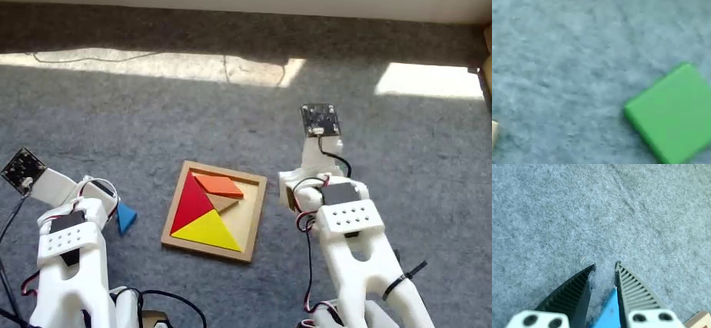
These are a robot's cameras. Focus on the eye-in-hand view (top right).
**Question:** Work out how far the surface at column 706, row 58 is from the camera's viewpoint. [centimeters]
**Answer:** 17.9 cm from the camera.

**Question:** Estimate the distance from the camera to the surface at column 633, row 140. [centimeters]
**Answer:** The depth is 17.0 cm.

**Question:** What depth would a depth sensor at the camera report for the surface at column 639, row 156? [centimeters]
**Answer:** It's about 16.9 cm away.

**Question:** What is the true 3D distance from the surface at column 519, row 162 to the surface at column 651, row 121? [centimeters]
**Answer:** Looks like 6.3 cm.

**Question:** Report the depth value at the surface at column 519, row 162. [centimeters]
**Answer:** Estimated at 16.5 cm.

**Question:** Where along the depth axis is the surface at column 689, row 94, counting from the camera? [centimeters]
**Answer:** It's roughly 16.6 cm from the lens.

